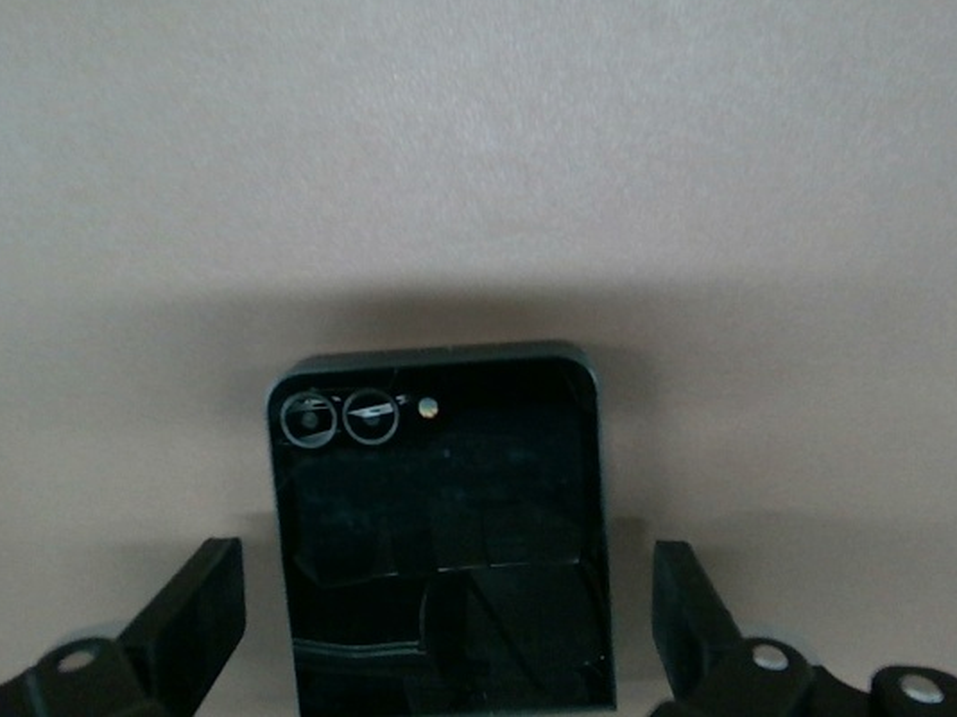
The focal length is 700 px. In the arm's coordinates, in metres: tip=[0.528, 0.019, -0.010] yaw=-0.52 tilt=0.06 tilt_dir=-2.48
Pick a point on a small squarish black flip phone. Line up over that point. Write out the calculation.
Small squarish black flip phone: pixel (441, 547)
Going straight down, the gripper lands at: (449, 557)
Offset right in the image ≈ 0.001 m
Offset up in the image ≈ 0.013 m
Image right, in the arm's axes = (cos(yaw), sin(yaw)) = (cos(-0.52), sin(-0.52)) = (0.868, -0.497)
Image up, in the arm's axes = (-sin(yaw), cos(yaw)) = (0.497, 0.868)
Move = offset right × image right + offset up × image up = 0.001 × (0.868, -0.497) + 0.013 × (0.497, 0.868) = (0.007, 0.011) m
Target = tip + move = (0.528, 0.019) + (0.007, 0.011) = (0.535, 0.030) m
Distance to move = √(0.007² + 0.011²) = 0.013 m
Lined up before the move (within 0.02 m)? 0.013 < 0.02, so yes
